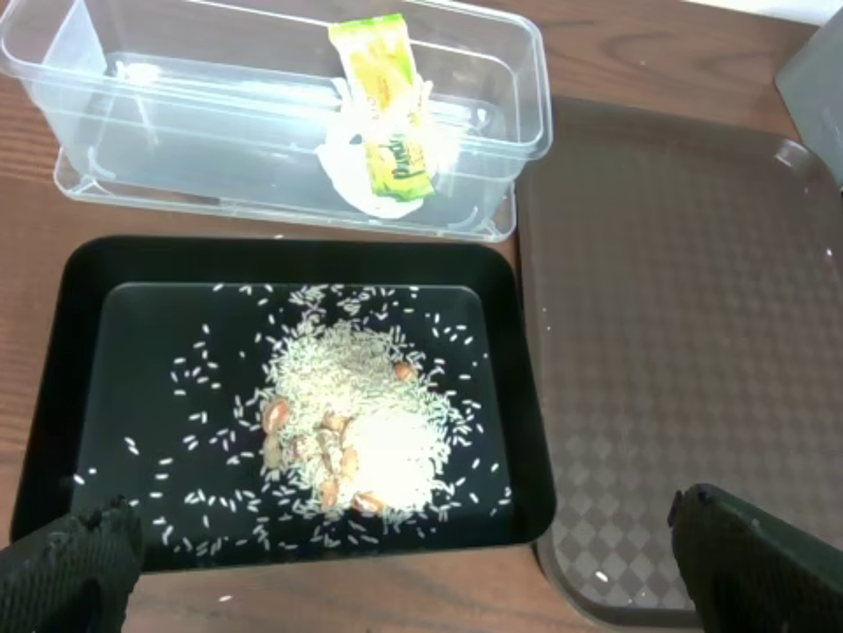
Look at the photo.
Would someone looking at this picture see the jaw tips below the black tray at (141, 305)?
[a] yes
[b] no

[a]

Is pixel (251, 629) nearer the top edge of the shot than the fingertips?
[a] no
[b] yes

[a]

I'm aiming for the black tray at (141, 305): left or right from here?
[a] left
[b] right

[a]

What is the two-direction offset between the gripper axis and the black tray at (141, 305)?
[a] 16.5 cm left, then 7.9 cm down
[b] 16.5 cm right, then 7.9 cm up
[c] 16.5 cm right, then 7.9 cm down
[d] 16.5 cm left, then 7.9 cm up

[a]

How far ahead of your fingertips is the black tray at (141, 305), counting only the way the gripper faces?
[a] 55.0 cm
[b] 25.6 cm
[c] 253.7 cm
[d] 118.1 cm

[b]

